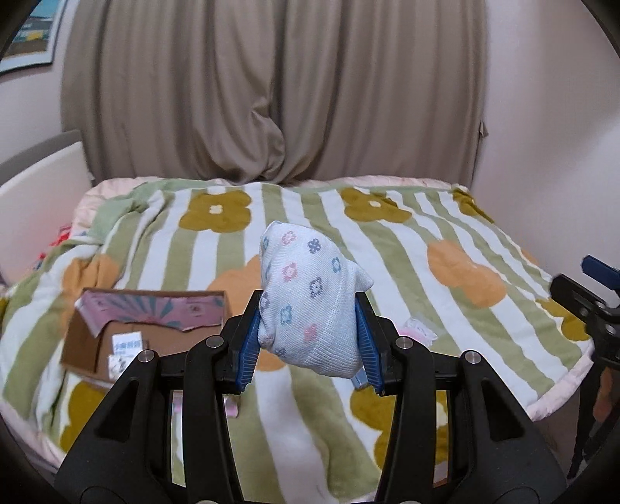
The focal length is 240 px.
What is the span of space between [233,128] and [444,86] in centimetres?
106.9

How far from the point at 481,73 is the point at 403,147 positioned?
0.706 meters

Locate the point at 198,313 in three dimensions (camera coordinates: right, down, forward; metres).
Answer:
(-0.195, 0.134, 0.366)

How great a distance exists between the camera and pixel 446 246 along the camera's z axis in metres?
0.621

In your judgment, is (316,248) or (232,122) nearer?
(316,248)

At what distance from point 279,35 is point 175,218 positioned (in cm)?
80.2

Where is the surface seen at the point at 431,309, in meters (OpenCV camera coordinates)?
(0.277, 0.168, 0.476)

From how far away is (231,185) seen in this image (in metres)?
0.883

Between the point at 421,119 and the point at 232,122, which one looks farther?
the point at 421,119

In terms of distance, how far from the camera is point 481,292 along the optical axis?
0.472 metres

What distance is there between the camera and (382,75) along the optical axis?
886mm

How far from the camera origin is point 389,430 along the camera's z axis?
9.44 inches

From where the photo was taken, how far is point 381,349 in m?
0.075

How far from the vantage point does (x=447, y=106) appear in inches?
38.56

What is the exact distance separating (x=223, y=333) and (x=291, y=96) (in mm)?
963

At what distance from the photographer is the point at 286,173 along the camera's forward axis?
0.987m

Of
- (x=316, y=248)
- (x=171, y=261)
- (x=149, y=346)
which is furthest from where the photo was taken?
(x=171, y=261)

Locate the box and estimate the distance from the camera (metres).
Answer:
[155, 333], 0.358 metres
